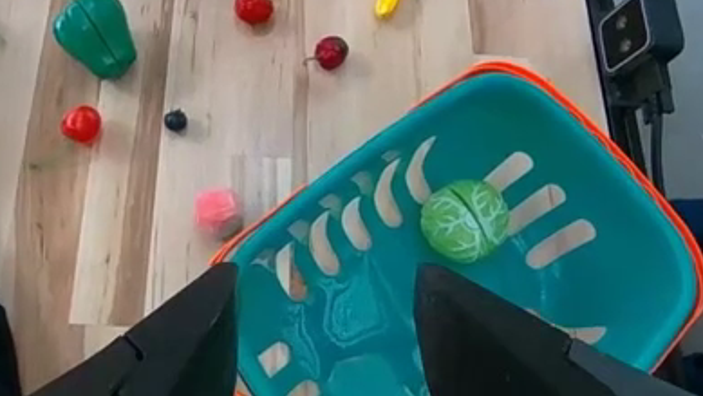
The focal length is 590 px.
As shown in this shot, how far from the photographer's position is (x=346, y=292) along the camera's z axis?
0.371 meters

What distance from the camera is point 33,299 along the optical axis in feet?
1.095

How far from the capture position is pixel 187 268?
0.358 meters

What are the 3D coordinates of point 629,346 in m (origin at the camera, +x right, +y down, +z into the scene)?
(0.138, 0.074, 0.312)

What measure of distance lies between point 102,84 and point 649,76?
37.5 centimetres

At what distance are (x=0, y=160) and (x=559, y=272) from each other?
367 millimetres

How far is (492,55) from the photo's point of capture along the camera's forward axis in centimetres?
44.7

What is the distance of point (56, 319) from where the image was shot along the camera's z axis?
1.094 ft

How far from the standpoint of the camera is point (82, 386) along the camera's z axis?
59 mm

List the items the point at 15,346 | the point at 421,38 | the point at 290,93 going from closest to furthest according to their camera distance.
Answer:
1. the point at 15,346
2. the point at 290,93
3. the point at 421,38

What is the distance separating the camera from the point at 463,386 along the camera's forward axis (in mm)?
88

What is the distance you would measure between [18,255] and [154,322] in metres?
0.319

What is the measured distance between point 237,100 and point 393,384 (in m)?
0.212

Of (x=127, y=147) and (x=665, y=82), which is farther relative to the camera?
(x=665, y=82)

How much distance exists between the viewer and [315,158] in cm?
39.7

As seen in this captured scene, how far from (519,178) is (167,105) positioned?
0.770 feet

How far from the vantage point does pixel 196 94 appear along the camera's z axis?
15.53 inches

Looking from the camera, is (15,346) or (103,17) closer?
(15,346)

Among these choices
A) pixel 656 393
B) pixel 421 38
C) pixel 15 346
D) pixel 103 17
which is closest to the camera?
pixel 656 393

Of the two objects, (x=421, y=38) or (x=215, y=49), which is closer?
(x=215, y=49)

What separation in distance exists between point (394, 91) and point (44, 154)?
9.57 inches

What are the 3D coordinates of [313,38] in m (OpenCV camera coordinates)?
(-0.029, -0.116, 0.425)

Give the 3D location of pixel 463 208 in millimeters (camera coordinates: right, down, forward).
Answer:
(66, 6, 367)
